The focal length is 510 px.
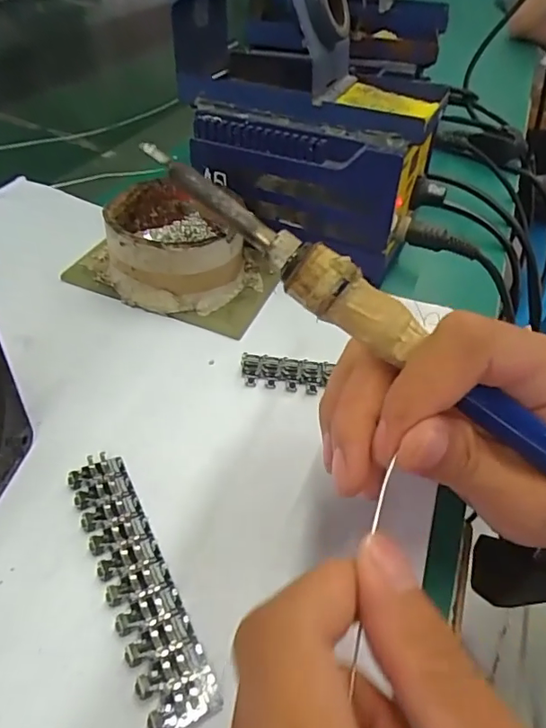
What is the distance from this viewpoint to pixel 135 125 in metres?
0.51

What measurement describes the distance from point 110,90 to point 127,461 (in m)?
0.66

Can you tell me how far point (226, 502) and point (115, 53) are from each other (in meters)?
0.77

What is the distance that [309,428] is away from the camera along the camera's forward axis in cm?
25.9

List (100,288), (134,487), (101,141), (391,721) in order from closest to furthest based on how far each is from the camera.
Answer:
(391,721)
(134,487)
(100,288)
(101,141)

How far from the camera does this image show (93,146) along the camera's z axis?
1.541ft

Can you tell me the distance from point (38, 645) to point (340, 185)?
0.27 m

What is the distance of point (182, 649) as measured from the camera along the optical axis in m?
0.18

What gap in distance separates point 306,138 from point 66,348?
0.604ft

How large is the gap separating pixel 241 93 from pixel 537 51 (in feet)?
3.14

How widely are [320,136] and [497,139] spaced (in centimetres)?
28.7

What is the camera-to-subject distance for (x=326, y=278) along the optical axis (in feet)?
0.55

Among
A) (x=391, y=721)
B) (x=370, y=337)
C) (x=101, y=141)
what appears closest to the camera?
(x=391, y=721)

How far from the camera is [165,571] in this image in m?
0.20

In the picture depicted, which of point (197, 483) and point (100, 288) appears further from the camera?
point (100, 288)

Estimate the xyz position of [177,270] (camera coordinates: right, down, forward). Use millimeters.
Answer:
(-54, -53, 290)

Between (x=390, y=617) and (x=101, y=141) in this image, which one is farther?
(x=101, y=141)

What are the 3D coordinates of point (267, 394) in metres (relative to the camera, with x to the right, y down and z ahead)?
(-0.003, 0.016, 0.272)

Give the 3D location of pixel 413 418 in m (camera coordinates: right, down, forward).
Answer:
(0.044, 0.017, 0.159)

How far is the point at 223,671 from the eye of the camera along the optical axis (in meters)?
0.18

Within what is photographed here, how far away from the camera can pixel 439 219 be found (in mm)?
413

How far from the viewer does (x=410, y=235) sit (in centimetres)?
32.8

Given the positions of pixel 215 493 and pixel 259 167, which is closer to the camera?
pixel 215 493
